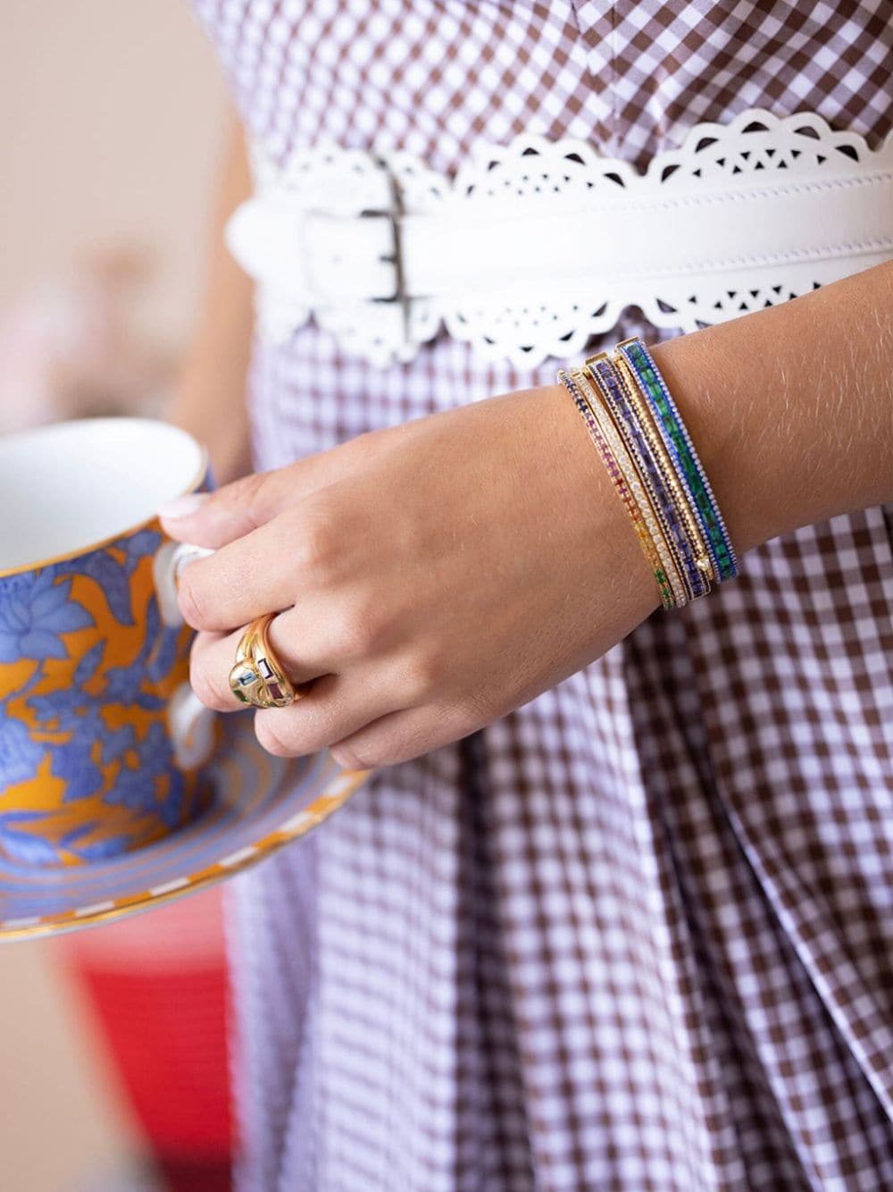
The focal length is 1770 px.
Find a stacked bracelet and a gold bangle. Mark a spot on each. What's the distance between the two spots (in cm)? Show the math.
Stacked bracelet: at (654, 471), depth ≈ 38.5 cm
Gold bangle: at (638, 491), depth ≈ 38.6 cm
Offset in the image plane ≈ 0.6 cm
Depth offset = 38.6 - 38.5 = 0.1 cm
Straight-line distance = sqrt(offset in the image plane^2 + depth offset^2) = sqrt(0.6^2 + 0.1^2) = 0.6 cm
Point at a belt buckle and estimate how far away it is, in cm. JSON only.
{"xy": [396, 242], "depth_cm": 47.2}
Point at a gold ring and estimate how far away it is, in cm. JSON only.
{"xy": [260, 670], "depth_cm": 39.1}
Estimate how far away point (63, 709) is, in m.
0.441
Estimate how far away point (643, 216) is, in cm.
43.4
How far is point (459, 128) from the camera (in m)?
0.457
